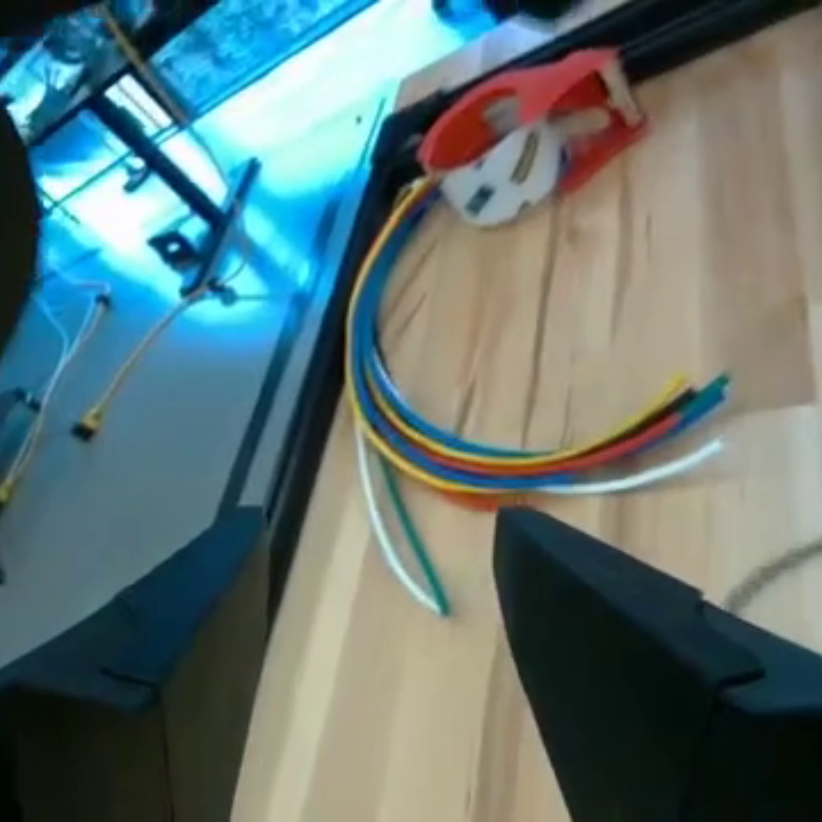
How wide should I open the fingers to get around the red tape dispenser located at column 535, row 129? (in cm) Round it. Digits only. 8
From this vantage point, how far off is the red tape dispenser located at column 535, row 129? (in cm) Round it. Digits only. 45
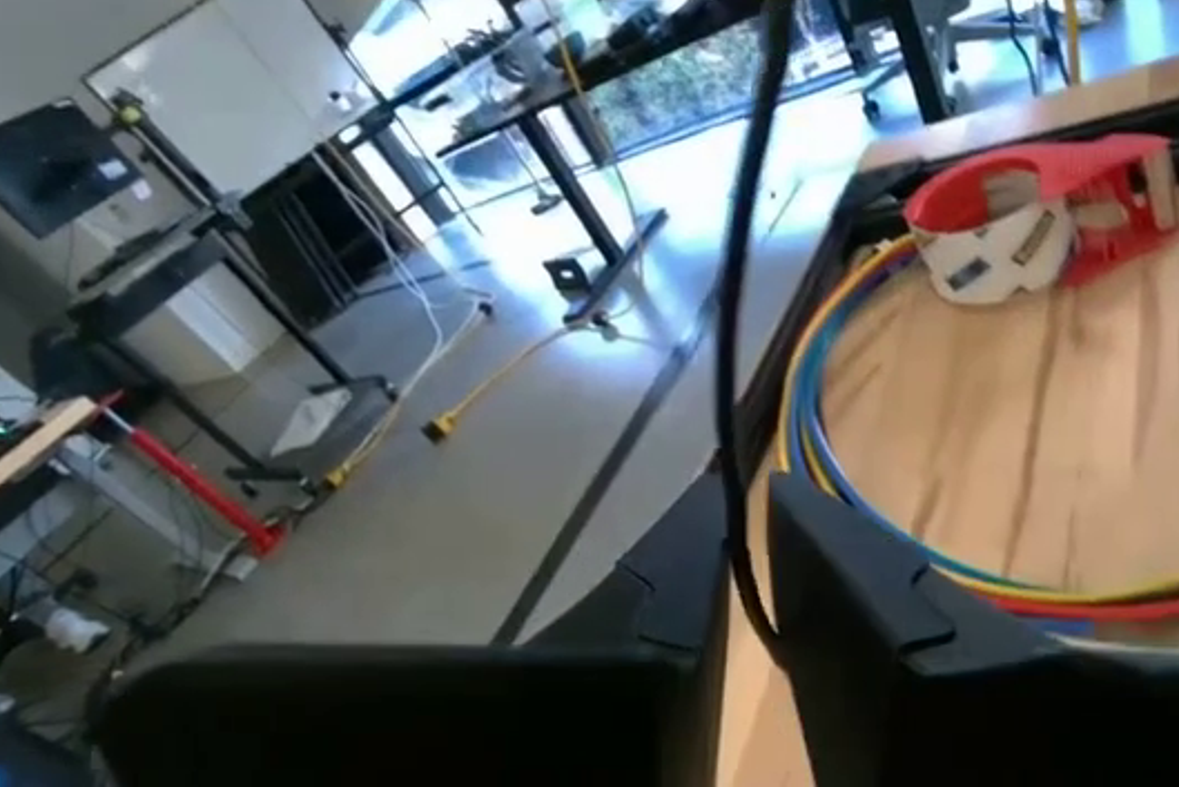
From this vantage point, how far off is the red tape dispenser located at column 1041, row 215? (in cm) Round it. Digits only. 38
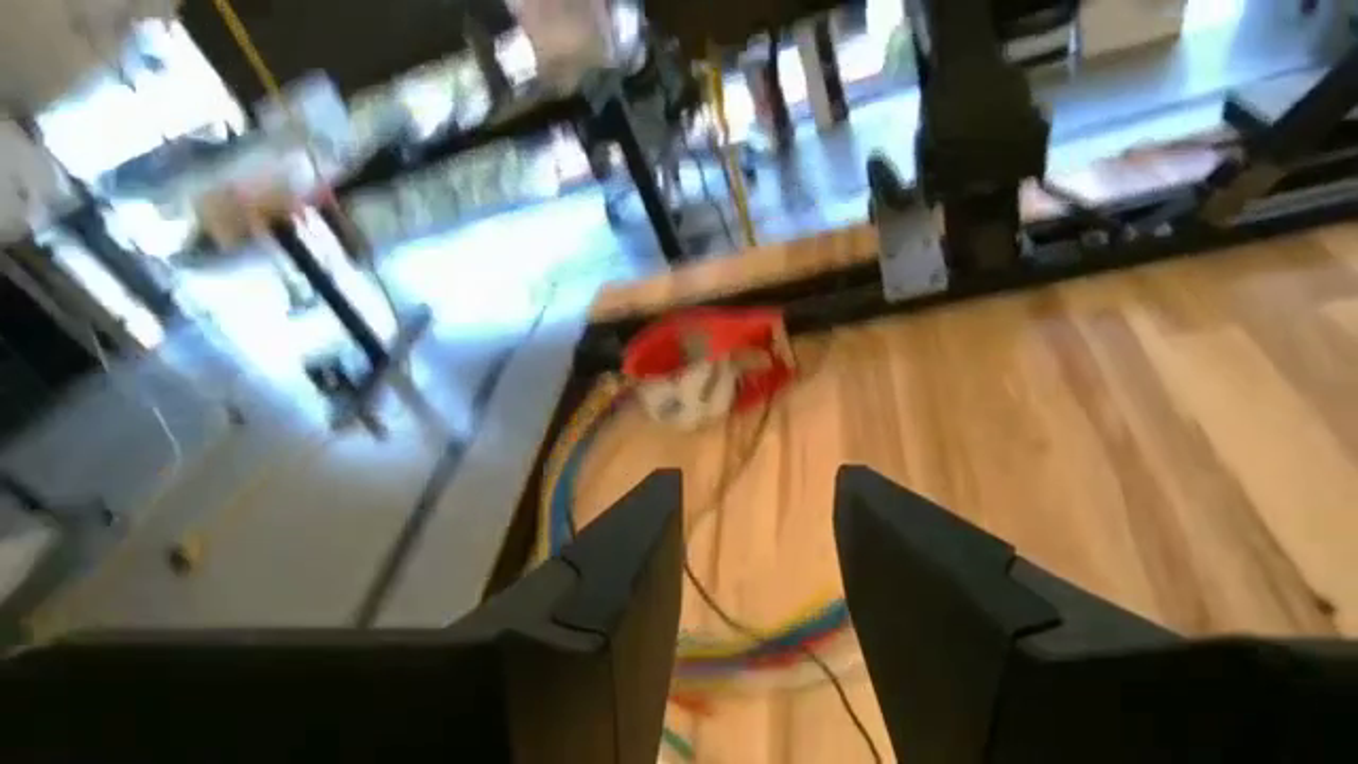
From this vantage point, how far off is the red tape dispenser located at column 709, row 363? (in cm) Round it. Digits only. 53
